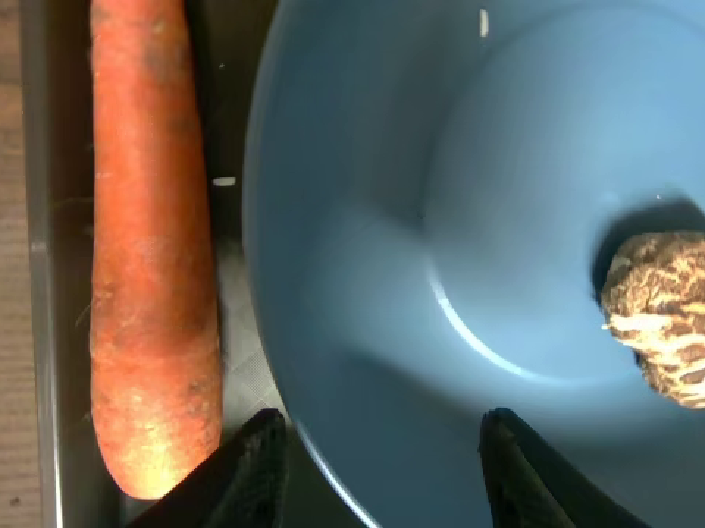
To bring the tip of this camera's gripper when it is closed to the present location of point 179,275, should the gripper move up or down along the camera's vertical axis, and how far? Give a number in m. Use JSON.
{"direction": "up", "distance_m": 0.031}

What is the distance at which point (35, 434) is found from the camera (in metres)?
0.139

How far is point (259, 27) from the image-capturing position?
12.2 cm

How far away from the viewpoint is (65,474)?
0.139m

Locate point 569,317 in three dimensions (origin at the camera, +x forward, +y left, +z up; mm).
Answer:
(143, -67, -17)

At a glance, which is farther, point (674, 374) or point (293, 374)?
point (674, 374)

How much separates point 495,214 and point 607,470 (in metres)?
0.087

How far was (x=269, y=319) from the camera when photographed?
0.097 m

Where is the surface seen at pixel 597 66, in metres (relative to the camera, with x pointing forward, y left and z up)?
(0.128, -0.069, 0.055)

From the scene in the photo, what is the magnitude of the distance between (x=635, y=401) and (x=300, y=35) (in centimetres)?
14.5

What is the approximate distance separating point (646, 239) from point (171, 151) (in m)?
0.129

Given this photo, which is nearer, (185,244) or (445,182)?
(185,244)

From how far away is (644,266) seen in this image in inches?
5.01

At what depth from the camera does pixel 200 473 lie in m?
0.068

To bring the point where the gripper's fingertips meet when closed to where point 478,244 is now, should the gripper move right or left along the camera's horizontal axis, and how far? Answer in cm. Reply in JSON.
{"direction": "right", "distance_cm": 3.0}

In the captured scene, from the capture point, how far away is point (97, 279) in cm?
11.1

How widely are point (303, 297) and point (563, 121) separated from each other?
0.088 m

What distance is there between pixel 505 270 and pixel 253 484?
0.094 m

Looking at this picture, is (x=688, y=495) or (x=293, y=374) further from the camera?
(x=688, y=495)

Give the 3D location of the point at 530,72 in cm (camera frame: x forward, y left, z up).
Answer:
(12.7, -4.9, 5.3)

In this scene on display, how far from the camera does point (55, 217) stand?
12.6 cm

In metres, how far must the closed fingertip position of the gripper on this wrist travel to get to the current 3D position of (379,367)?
0.030

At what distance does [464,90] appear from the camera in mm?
126

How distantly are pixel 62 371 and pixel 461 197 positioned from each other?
11.9cm

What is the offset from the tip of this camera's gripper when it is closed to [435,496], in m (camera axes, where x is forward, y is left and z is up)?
(0.021, -0.015, -0.024)
